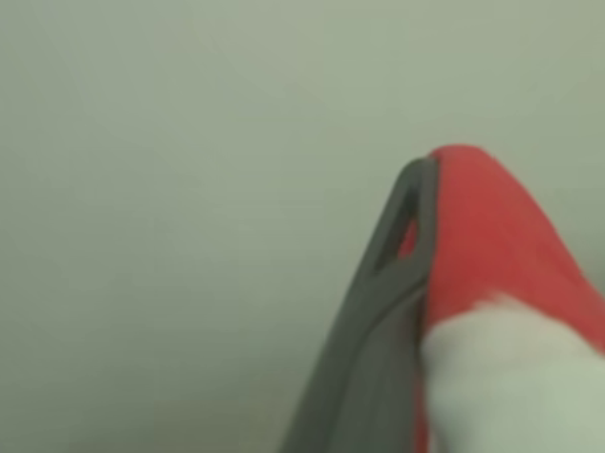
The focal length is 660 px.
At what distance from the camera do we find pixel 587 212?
663 mm

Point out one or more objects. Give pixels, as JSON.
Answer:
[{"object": "red shorts", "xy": [541, 421]}]

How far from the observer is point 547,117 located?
59.8cm

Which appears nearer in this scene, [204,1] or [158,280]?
[204,1]

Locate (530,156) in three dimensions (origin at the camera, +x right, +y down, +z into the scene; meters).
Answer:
(0.223, -0.069, 0.613)

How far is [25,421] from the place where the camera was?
0.659m

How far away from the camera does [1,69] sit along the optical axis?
0.506 meters

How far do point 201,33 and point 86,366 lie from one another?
327 mm

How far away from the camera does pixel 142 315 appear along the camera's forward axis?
629mm

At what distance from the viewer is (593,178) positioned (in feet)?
2.107

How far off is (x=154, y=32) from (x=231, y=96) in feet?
0.242

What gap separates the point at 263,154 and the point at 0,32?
0.208 m

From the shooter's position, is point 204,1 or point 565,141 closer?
point 204,1

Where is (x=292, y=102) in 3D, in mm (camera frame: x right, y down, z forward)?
(-6, -104, 552)

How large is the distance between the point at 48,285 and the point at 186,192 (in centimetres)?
14.2

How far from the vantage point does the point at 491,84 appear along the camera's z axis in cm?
57.2

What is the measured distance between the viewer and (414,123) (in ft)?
1.899

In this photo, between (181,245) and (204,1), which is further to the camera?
(181,245)
